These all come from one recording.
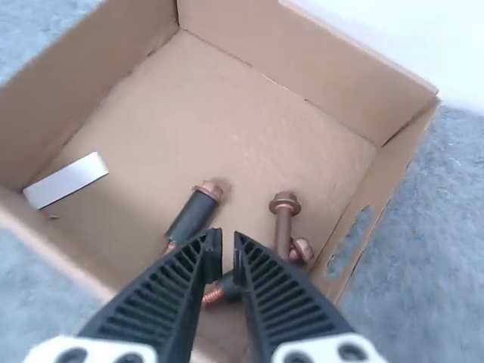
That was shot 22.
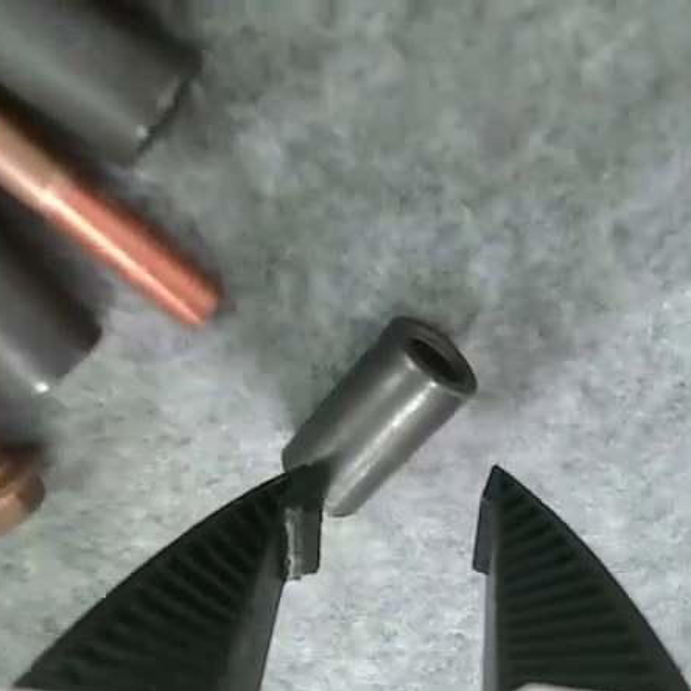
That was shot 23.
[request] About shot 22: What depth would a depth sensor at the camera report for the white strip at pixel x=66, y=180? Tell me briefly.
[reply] The white strip at pixel x=66, y=180 has a depth from the camera of 0.220 meters.
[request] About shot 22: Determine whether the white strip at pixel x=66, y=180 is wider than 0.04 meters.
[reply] no
